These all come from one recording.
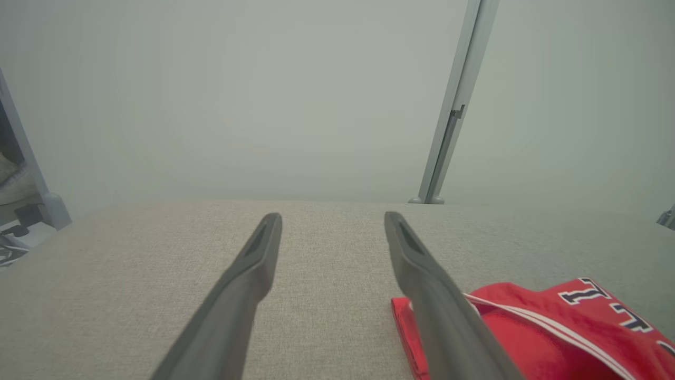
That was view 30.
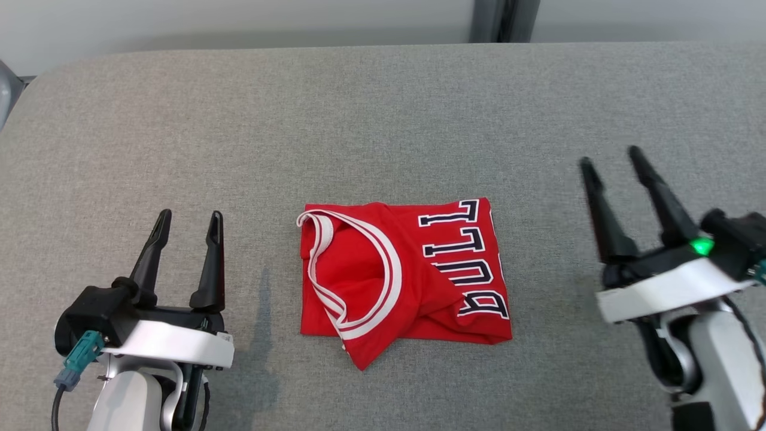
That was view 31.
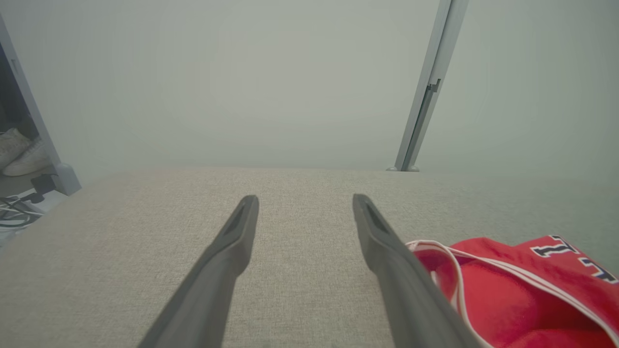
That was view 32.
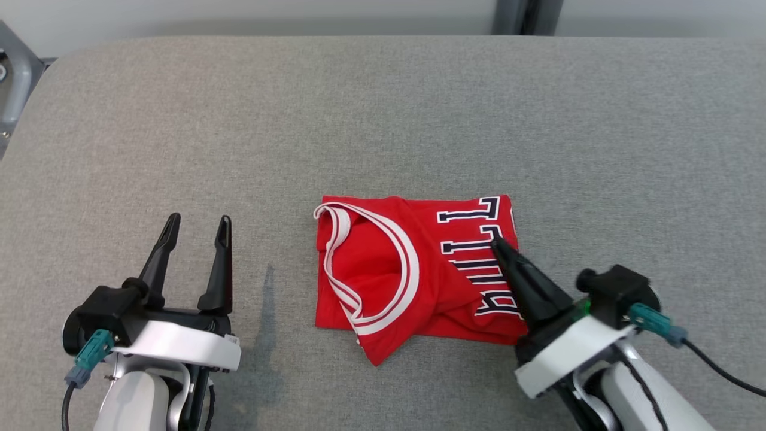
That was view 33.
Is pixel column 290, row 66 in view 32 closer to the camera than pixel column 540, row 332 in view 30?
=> nope
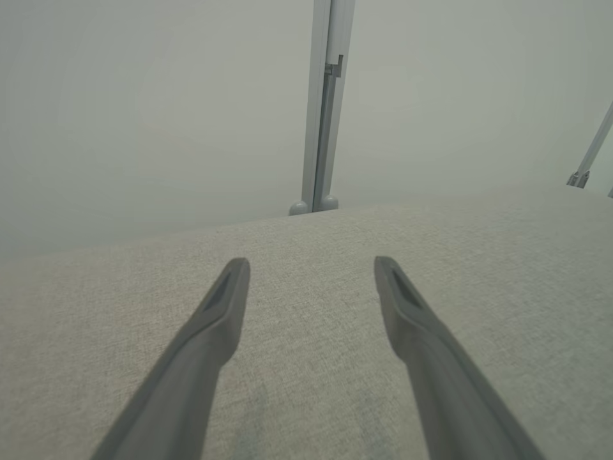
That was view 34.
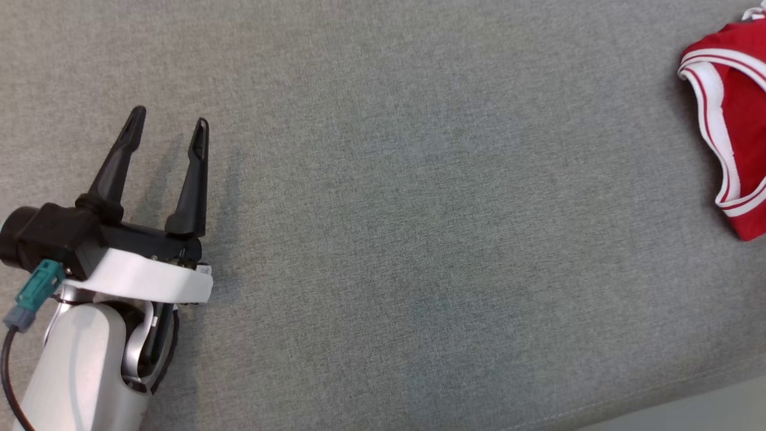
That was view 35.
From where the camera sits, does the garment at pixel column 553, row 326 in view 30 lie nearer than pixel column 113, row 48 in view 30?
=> yep
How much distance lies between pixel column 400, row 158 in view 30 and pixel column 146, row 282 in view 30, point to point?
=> 599 millimeters
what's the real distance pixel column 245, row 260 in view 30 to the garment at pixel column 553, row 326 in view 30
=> 209 millimeters
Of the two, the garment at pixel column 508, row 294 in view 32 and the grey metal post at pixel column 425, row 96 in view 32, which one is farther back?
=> the grey metal post
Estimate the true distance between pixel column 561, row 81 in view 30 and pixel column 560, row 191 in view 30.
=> 350 millimeters
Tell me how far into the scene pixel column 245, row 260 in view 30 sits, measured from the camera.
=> 80 millimeters
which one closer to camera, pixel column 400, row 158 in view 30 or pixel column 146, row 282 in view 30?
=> pixel column 146, row 282 in view 30
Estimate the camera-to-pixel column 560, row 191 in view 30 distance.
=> 807 millimeters
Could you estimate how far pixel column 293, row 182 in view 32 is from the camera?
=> 358 millimeters
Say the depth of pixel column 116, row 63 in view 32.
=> 518 millimeters
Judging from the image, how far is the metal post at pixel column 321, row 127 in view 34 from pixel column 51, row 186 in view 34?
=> 434 millimeters
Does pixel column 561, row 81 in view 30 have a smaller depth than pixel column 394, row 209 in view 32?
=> nope
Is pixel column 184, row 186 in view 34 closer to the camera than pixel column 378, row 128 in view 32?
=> yep
